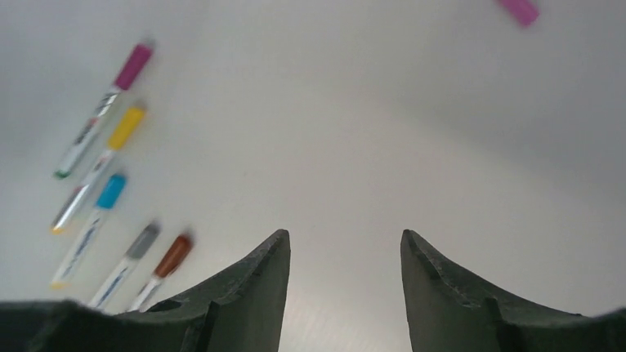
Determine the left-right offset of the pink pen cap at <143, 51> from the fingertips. 16.5 cm left
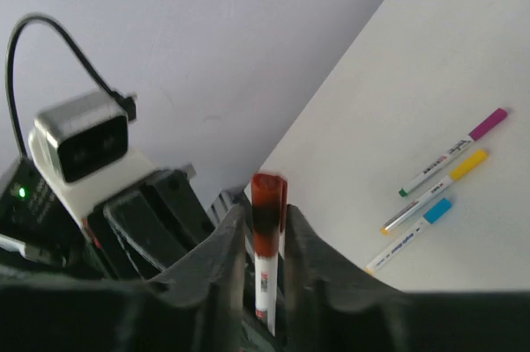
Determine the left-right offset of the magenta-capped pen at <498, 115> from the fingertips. 24.3 cm right
